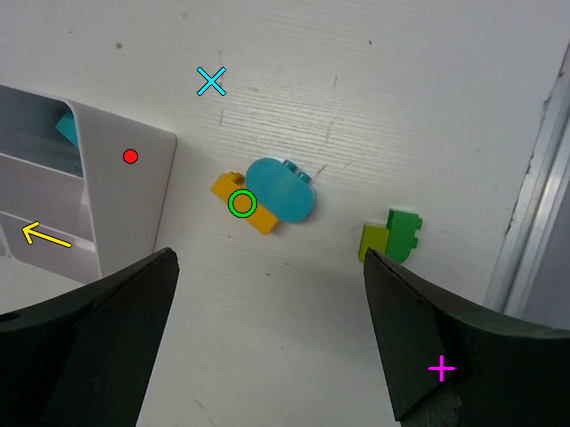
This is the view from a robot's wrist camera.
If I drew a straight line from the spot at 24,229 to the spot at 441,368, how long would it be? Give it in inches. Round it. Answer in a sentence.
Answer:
They're about 14 inches apart.
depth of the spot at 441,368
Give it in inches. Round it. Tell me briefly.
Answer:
Depth: 3 inches.
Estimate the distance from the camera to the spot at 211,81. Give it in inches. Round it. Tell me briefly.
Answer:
Close to 13 inches.
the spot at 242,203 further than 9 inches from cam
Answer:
Yes
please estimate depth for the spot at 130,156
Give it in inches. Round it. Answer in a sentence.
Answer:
It's roughly 11 inches from the lens.
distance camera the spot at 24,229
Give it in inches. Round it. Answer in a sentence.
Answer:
The camera is 12 inches from the spot at 24,229.
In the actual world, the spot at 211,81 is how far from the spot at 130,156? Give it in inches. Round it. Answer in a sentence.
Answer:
They're about 4 inches apart.
